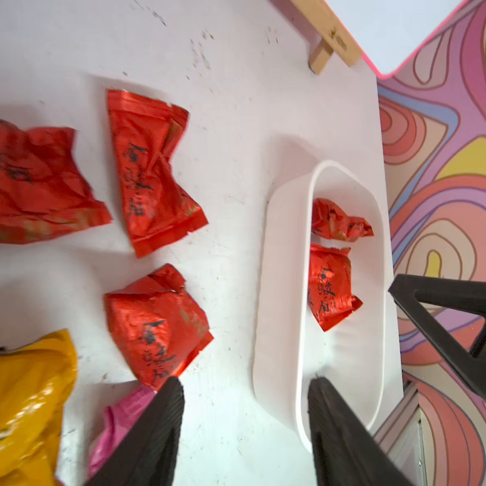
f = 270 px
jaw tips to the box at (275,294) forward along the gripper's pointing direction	141 mm.
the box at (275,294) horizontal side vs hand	Right.
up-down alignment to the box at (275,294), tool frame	68 mm down.
